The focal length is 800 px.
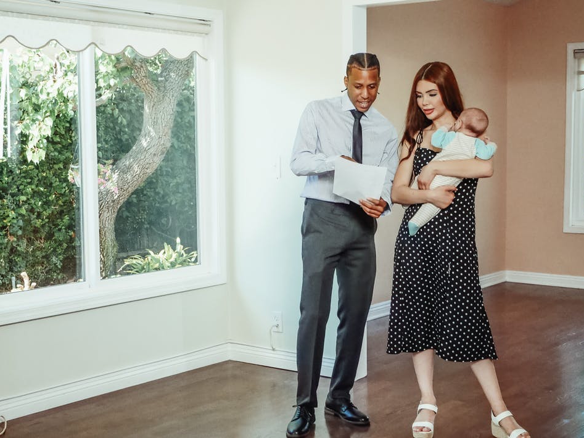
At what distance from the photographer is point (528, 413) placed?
139 inches

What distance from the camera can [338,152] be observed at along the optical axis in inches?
134

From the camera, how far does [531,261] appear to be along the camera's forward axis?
7.20m

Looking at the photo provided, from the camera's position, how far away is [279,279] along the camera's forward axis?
4407 millimetres

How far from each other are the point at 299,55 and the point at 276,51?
0.15m

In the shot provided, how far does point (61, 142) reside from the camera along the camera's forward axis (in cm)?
389

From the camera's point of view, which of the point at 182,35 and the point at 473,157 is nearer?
the point at 473,157

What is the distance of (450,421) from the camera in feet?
11.3

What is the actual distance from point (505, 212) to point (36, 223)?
4724 mm

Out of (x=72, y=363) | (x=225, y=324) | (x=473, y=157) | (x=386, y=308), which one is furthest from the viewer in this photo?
(x=386, y=308)

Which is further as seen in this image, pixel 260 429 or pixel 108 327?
pixel 108 327

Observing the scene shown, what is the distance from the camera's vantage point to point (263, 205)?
443 cm

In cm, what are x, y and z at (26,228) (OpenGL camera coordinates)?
(-123, -4, -376)

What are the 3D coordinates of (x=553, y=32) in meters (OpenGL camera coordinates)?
(2.29, 1.63, -6.93)

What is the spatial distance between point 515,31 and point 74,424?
538 centimetres

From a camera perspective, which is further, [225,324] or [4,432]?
[225,324]

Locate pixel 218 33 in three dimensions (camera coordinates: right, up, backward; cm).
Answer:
(-41, 103, -446)

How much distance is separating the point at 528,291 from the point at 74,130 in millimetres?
4309

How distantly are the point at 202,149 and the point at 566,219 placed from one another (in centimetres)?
381

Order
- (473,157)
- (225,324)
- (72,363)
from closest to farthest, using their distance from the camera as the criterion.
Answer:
(473,157), (72,363), (225,324)

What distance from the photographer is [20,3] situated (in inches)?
141

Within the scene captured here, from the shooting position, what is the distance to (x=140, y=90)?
423 cm

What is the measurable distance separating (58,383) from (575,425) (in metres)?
2.34
